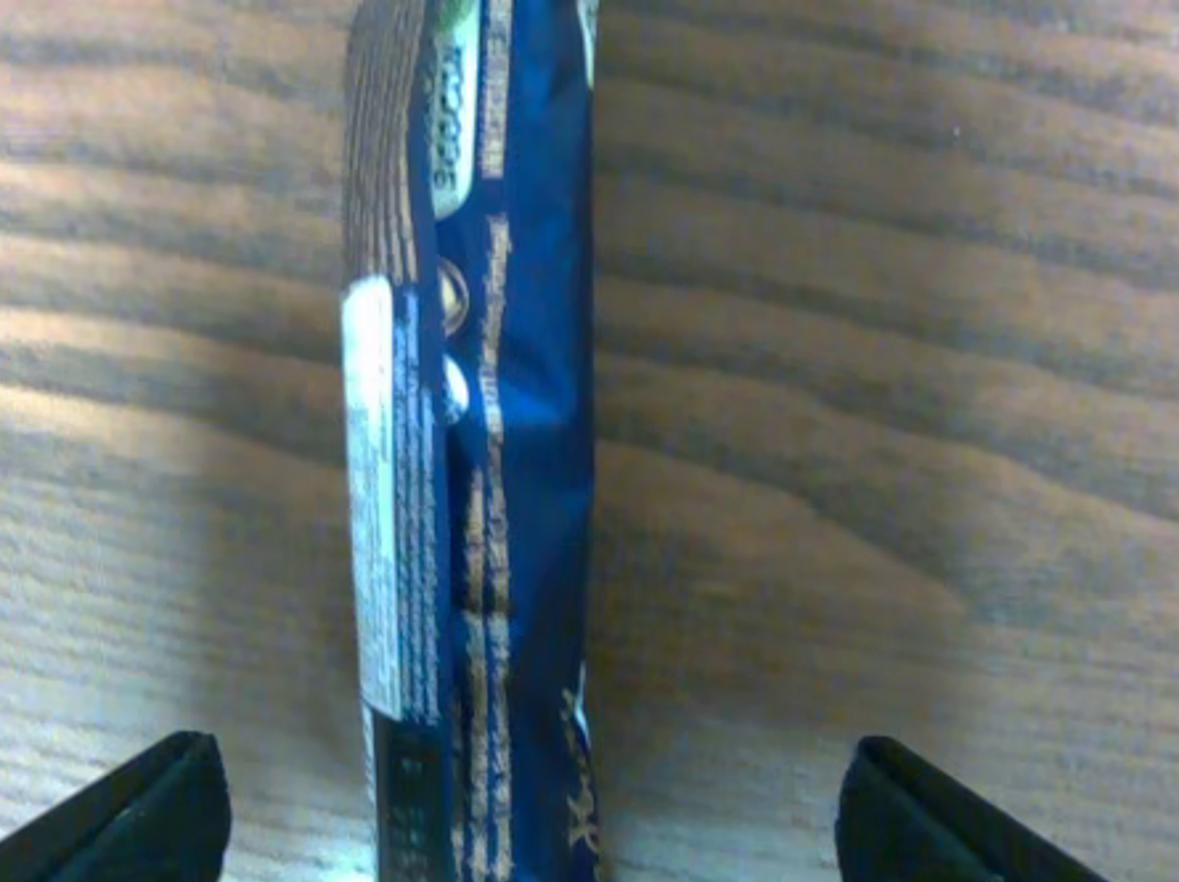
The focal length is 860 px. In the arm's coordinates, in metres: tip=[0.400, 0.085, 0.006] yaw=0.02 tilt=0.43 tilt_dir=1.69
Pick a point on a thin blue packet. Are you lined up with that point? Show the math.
Thin blue packet: pixel (470, 78)
Where the gripper would land: (516, 783)
Gap right in the picture ≈ -0.004 m
Gap up in the picture ≈ 0.071 m
Picture right, in the arm's axes = (cos(yaw), sin(yaw)) = (cos(0.02), sin(0.02)) = (1.000, 0.020)
Picture up, in the arm's axes = (-sin(yaw), cos(yaw)) = (-0.020, 1.000)
Move = gap right × picture right + gap up × picture up = -0.004 × (1.000, 0.020) + 0.071 × (-0.020, 1.000) = (-0.005, 0.071) m
New position = tip + move = (0.400, 0.085) + (-0.005, 0.071) = (0.395, 0.156) m
Distance to move = √((-0.005)² + 0.071²) = 0.071 m
Lined up (within 0.02 m)? 0.071 ≥ 0.02, so no
